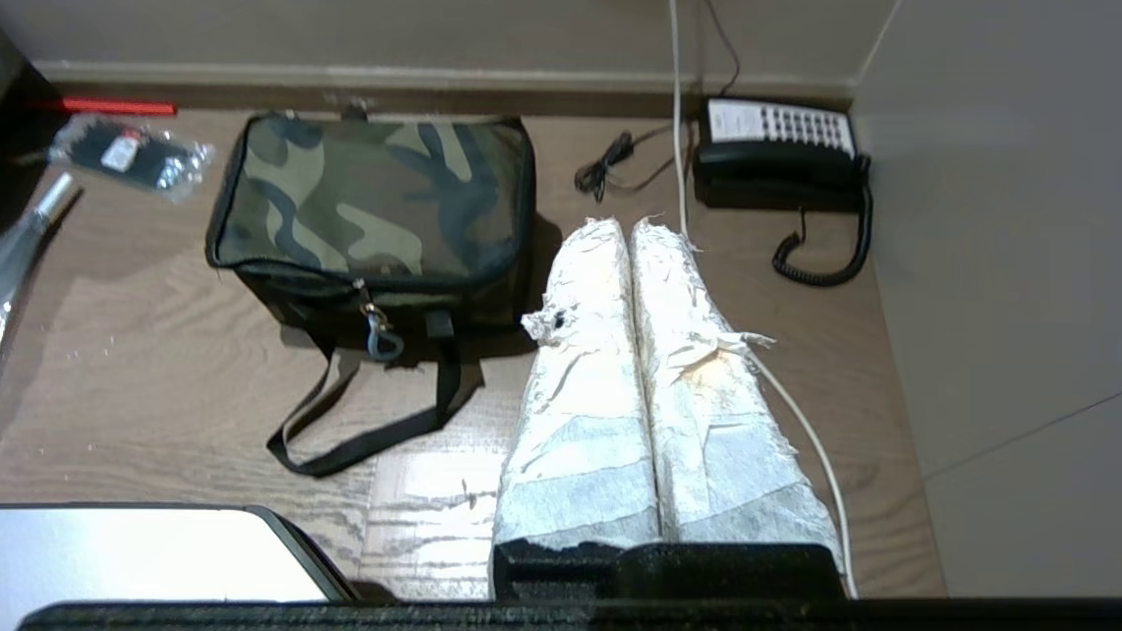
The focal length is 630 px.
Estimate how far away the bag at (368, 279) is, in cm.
69.6
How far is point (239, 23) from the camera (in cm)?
82.8
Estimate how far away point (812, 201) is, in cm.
85.2
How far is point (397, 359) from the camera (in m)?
0.76
